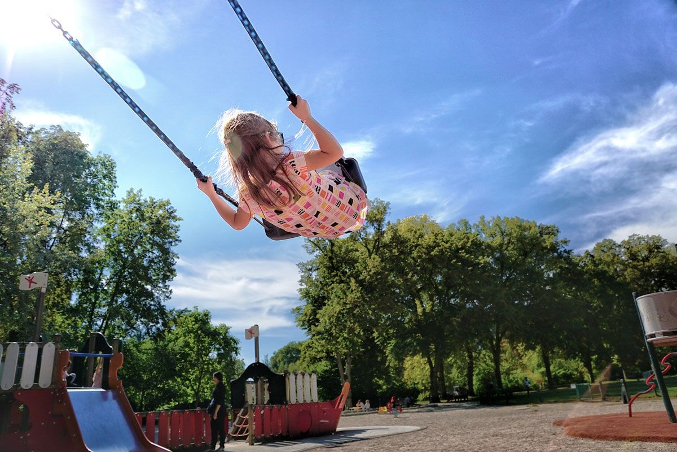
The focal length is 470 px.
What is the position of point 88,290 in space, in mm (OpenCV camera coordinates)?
(-15914, 4118, 29984)

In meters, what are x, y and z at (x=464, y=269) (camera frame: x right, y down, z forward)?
(10.86, 3.73, 40.69)

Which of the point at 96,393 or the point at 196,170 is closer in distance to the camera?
the point at 196,170

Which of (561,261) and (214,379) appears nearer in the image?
(214,379)

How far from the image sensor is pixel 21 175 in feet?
69.3

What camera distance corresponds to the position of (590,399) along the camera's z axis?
86.1ft

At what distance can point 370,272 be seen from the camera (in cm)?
3825

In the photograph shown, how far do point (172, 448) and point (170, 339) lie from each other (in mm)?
37718

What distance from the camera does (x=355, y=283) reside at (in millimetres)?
38406

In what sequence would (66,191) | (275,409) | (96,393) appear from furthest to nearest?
(66,191), (275,409), (96,393)

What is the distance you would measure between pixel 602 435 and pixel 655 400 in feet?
47.8

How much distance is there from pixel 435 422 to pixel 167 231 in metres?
22.7

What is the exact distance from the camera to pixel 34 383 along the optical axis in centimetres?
694

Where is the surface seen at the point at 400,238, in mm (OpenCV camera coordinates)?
(5360, 1052, 40812)

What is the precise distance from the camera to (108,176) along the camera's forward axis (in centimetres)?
3344

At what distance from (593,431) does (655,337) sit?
9.05 ft

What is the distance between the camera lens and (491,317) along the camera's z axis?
39062 millimetres

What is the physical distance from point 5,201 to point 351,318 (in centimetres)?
2437

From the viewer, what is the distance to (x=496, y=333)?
41.0 metres

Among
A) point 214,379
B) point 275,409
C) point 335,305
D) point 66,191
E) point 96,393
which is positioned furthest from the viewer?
point 335,305

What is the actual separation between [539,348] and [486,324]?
328 inches

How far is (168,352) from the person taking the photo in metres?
38.0

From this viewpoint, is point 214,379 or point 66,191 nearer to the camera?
point 214,379
